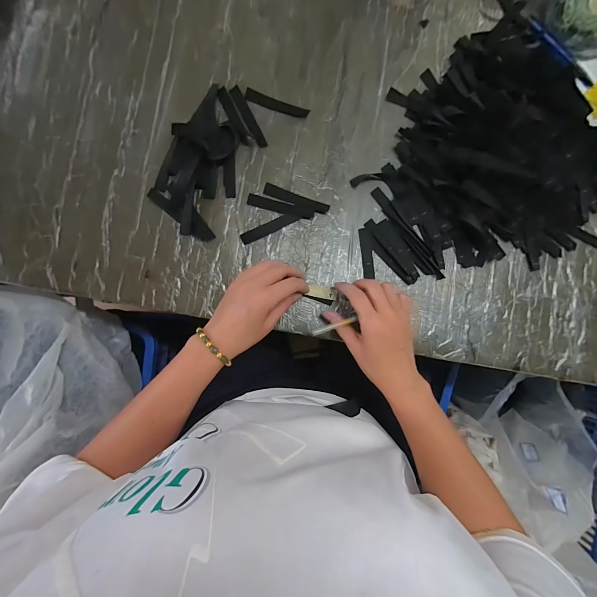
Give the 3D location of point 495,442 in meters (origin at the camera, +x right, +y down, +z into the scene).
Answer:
(0.348, 0.255, 0.515)

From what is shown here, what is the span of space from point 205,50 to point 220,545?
21.54 inches

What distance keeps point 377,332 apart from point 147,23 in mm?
517

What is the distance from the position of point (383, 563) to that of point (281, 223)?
350 mm

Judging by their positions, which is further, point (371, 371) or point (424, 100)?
point (424, 100)

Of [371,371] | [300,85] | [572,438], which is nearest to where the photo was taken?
[371,371]

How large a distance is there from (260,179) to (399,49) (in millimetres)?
281

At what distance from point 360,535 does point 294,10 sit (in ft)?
1.97

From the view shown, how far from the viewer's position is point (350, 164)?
1.338 feet

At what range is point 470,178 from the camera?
386 millimetres

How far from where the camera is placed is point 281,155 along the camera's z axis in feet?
1.32

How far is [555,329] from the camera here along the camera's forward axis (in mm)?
402

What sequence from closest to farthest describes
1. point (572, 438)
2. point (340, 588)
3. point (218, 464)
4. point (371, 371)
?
point (340, 588)
point (218, 464)
point (371, 371)
point (572, 438)

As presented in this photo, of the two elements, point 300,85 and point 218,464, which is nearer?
point 218,464

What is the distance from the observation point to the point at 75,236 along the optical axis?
0.38 meters

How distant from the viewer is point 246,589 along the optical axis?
0.488 feet

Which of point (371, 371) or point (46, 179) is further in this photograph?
point (46, 179)

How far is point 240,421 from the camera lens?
0.28m

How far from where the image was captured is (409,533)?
7.12 inches

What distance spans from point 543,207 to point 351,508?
44.8 centimetres

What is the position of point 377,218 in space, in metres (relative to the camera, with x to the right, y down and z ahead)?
(0.110, -0.110, 0.403)

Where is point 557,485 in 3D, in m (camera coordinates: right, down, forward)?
(0.448, 0.323, 0.504)

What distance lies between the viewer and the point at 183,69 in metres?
0.40
